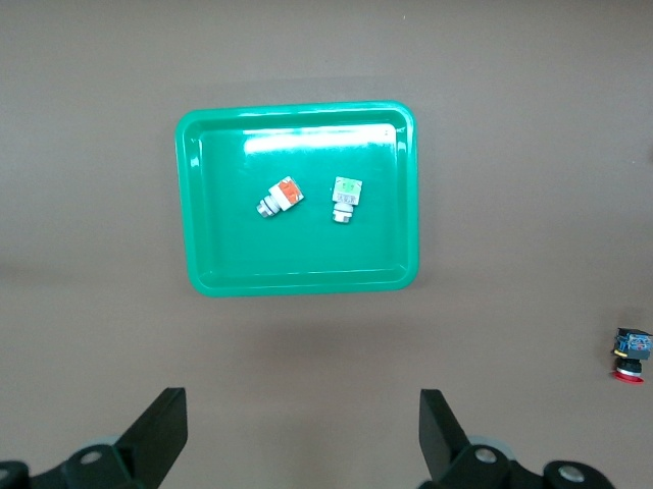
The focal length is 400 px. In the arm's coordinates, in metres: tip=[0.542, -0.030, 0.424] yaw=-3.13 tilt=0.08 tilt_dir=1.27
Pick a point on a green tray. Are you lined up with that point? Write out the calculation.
Green tray: pixel (306, 277)
Where the gripper would land: (330, 242)
Offset right in the image ~ -0.036 m
Offset up in the image ~ -0.050 m
Image right, in the arm's axes = (cos(yaw), sin(yaw)) = (cos(-3.13), sin(-3.13)) = (-1.000, -0.012)
Image up, in the arm's axes = (-sin(yaw), cos(yaw)) = (0.012, -1.000)
Move = offset right * image right + offset up * image up = -0.036 * (-1.000, -0.012) + (-0.050) * (0.012, -1.000) = (0.035, 0.050) m
Target = tip + move = (0.542, -0.030) + (0.035, 0.050) = (0.577, 0.020) m
Distance to move = sqrt(0.035**2 + 0.050**2) = 0.061 m
Lined up (within 0.02 m)? 0.061 >= 0.02, so no
